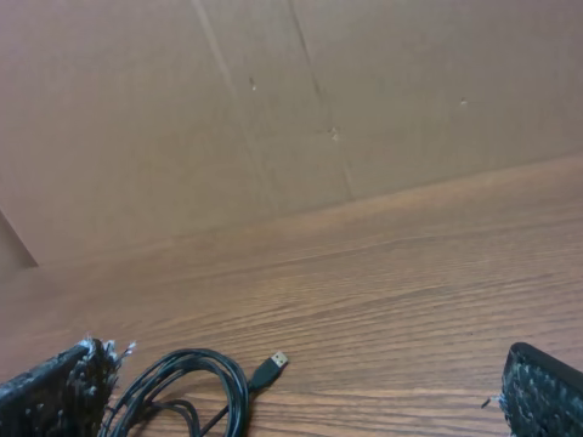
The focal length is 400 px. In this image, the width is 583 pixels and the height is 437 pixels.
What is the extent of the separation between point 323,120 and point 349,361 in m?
0.384

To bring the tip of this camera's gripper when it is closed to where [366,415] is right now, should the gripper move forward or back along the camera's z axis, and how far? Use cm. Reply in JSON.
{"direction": "forward", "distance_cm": 19.8}

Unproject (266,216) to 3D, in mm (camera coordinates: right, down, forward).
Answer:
(-44, -3, 729)

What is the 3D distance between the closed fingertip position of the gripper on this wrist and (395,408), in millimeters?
234

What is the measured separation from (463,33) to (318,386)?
465mm

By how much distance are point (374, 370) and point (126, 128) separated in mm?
621

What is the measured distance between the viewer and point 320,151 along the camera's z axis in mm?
637

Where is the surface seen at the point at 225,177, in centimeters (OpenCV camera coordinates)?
(-11.8, -7.3, 71.7)

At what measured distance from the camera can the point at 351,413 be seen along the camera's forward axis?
300 mm

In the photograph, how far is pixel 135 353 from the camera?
489mm

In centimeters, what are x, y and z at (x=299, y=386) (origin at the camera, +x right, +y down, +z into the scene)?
(0.7, 14.7, 34.4)

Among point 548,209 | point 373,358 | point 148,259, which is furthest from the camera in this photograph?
point 148,259

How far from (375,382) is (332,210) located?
0.365 m

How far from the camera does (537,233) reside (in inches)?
15.74

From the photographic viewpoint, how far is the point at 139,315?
1.888ft

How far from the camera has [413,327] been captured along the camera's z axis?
13.90 inches

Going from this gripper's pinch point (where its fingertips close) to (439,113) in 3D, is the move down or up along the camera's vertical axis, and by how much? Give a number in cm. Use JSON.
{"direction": "up", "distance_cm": 18.5}

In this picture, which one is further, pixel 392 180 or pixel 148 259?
pixel 148 259

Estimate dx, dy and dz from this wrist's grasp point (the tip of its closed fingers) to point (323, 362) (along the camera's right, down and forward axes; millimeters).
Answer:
(25, 97, 263)

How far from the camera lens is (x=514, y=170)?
53.8cm

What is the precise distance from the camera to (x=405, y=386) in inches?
11.87

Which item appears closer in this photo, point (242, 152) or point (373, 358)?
point (373, 358)

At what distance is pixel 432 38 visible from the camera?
51.1cm

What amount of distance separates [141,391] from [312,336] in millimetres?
167

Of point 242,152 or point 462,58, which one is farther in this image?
point 242,152

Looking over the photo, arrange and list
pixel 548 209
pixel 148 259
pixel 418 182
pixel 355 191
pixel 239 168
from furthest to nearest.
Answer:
pixel 148 259 → pixel 239 168 → pixel 355 191 → pixel 418 182 → pixel 548 209

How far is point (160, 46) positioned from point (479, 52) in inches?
18.83
